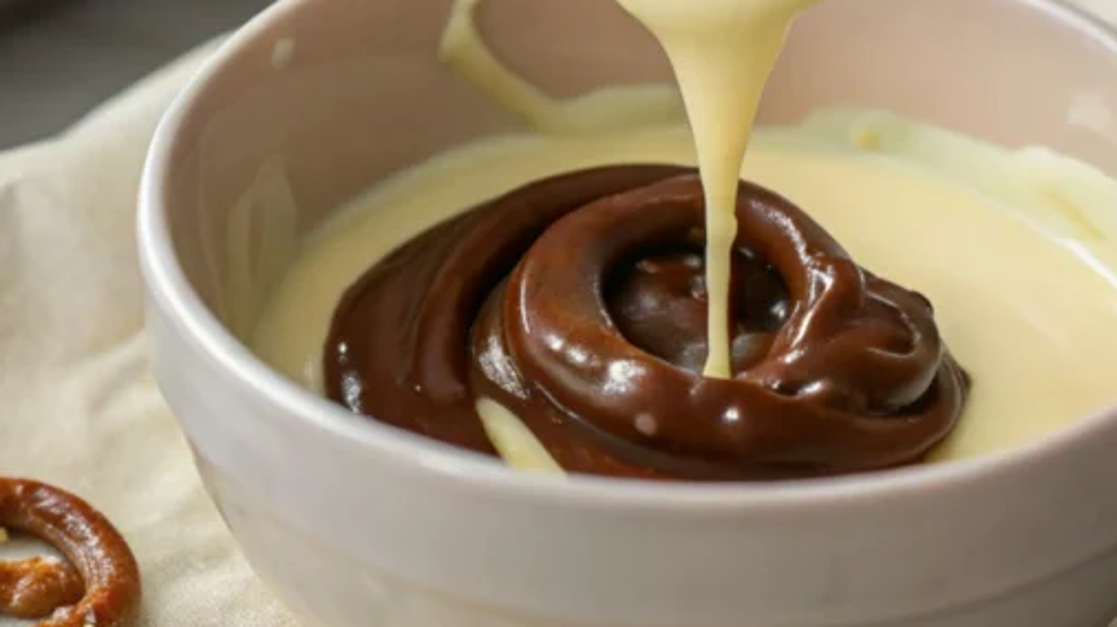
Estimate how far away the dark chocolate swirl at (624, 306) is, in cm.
31.4
